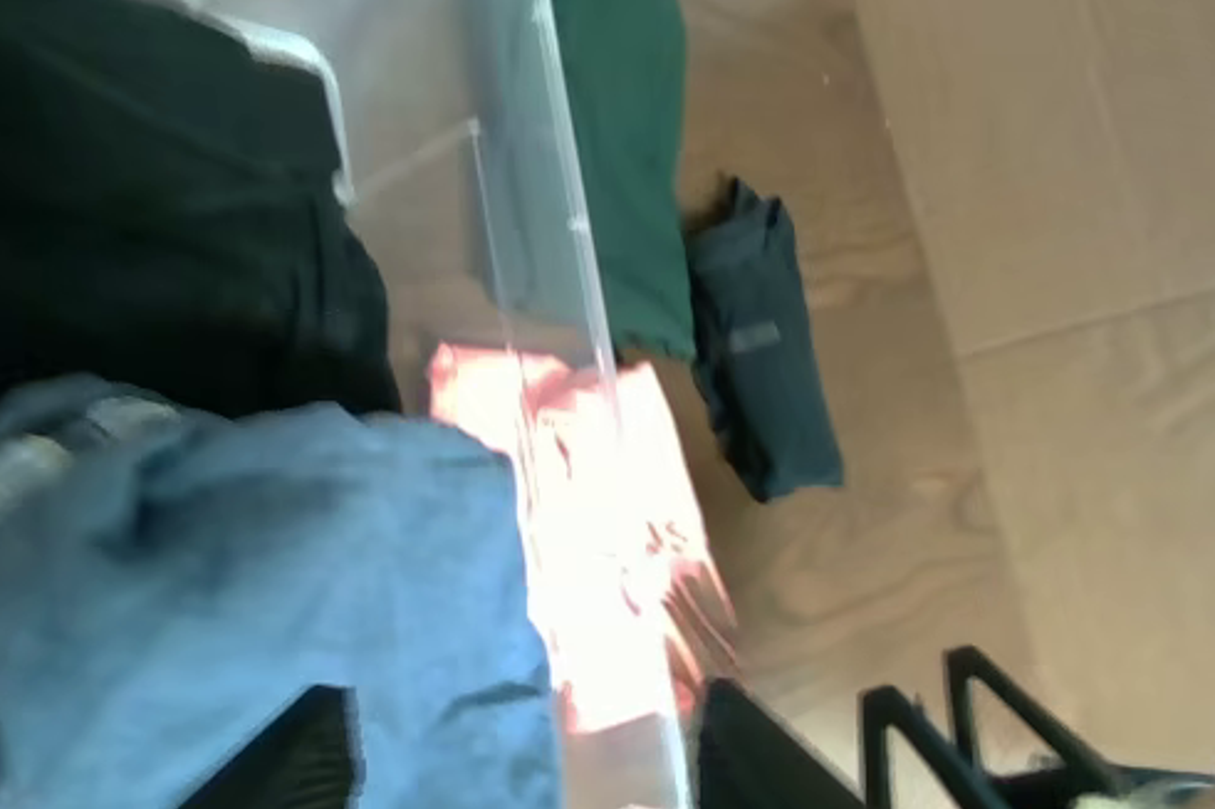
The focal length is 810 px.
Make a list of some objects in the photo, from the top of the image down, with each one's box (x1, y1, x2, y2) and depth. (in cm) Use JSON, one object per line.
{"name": "black cloth", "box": [688, 181, 844, 502], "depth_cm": 49.7}
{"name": "pink folded cloth", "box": [431, 344, 735, 732], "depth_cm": 38.9}

